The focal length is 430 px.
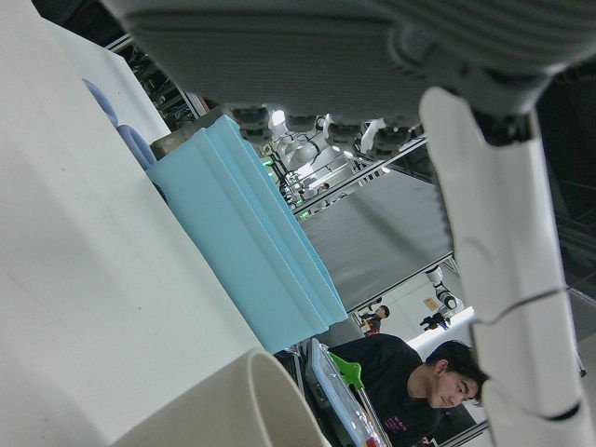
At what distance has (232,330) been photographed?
0.513 meters

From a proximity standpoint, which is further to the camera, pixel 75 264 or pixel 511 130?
pixel 75 264

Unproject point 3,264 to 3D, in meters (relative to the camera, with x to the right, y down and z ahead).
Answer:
(-0.160, 0.023, 0.231)

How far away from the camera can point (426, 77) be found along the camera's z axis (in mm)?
80

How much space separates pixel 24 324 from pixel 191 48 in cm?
20.4

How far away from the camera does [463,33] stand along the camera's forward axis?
63 millimetres

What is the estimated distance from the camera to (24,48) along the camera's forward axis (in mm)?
405

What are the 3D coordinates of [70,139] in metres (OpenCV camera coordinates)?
(-0.208, -0.075, 0.390)

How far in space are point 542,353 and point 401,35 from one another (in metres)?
0.074

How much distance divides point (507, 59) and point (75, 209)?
338 millimetres

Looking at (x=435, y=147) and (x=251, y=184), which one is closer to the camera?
(x=435, y=147)

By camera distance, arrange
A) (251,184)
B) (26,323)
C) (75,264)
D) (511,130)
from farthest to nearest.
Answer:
(251,184), (75,264), (26,323), (511,130)

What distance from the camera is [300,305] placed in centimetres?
58.4

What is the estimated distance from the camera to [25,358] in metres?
0.211

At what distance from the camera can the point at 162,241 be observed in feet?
1.518

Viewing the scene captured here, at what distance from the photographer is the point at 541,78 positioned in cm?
6.9

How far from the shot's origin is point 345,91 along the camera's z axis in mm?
88

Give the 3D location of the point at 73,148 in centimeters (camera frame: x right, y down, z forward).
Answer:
(-20.3, -6.6, 38.5)

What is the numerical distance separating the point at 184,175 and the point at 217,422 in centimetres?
43.7

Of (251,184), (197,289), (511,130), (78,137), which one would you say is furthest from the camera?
(251,184)

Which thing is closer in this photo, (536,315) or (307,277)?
(536,315)

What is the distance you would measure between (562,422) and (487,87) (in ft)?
0.277
